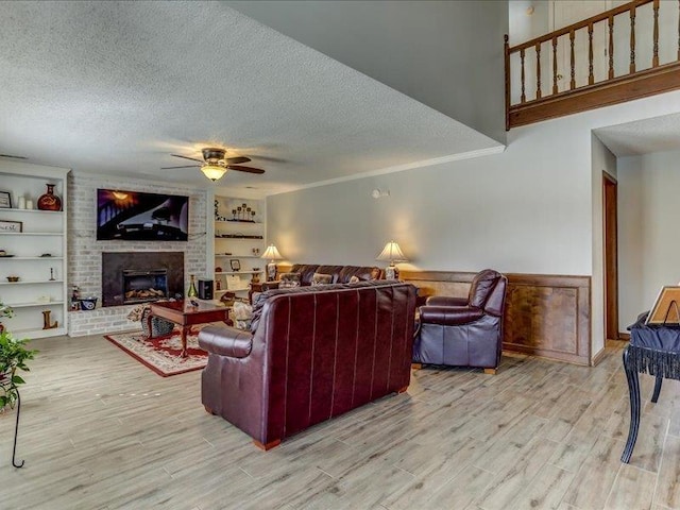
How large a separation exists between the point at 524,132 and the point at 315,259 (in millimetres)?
4086

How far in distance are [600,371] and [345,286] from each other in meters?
2.99

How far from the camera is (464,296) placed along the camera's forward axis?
5059 millimetres

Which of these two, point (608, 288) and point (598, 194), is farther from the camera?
point (608, 288)

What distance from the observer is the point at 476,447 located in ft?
7.86

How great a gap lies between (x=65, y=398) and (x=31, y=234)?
331 centimetres

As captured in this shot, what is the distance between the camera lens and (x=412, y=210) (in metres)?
5.68

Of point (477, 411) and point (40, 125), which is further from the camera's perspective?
point (40, 125)

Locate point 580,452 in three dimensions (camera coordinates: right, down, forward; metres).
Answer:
(1.46, 1.20, 2.34)

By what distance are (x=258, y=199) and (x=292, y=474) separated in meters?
6.94

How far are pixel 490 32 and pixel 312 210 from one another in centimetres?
404

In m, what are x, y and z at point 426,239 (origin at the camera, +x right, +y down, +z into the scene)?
(1.24, -0.22, 5.51)

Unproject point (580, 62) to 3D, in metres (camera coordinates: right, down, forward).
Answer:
(3.39, -2.72, 5.41)

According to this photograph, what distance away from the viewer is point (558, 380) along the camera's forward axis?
361 cm

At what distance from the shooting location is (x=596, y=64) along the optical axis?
525cm

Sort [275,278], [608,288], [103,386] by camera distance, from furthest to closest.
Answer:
[275,278], [608,288], [103,386]

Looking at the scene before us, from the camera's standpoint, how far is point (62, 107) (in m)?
3.29

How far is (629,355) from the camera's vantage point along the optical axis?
2252mm

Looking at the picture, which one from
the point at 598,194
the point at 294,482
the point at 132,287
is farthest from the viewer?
the point at 132,287

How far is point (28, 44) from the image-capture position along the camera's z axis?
227 centimetres

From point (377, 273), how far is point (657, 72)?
3.77m

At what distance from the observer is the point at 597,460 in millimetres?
2236
